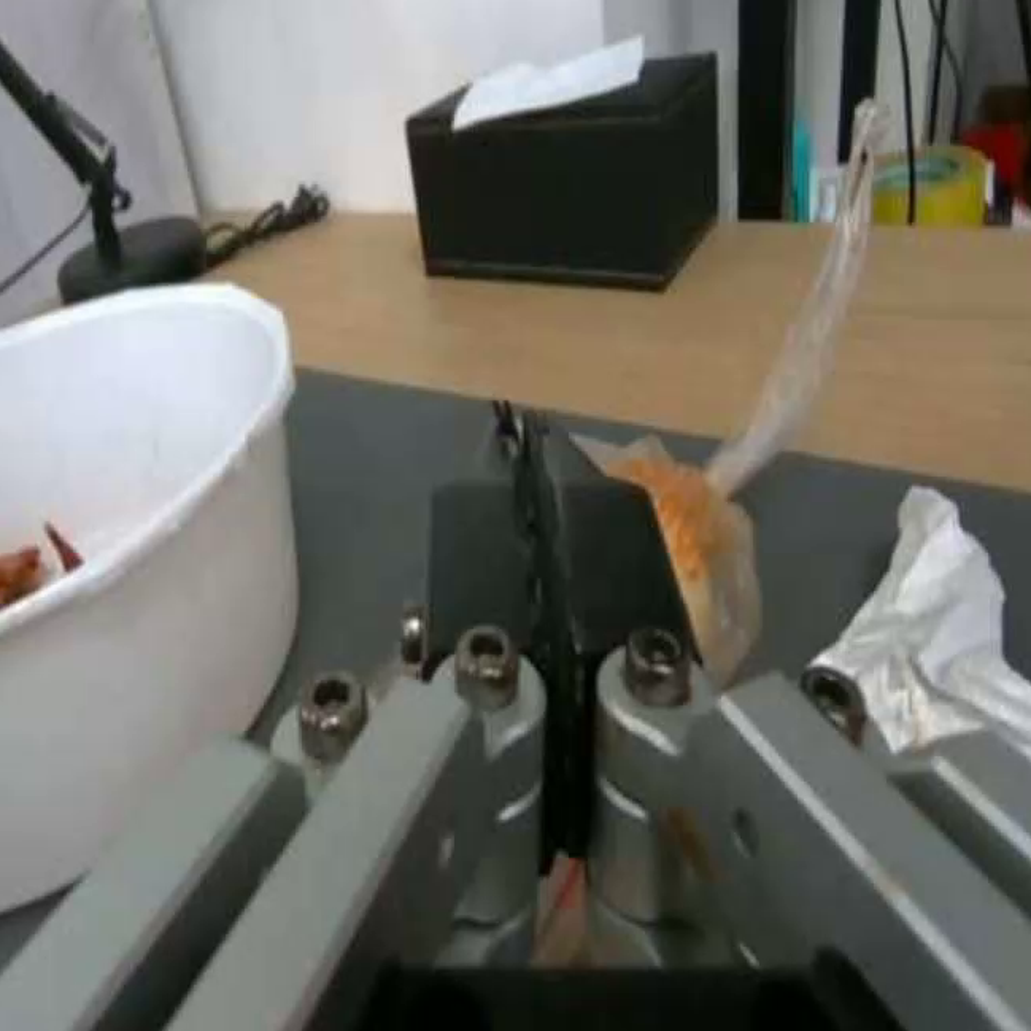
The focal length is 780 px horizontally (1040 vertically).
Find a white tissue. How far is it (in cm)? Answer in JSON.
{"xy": [520, 88], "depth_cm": 54.3}
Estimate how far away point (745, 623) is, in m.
0.267
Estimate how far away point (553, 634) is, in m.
0.104
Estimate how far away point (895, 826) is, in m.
0.066
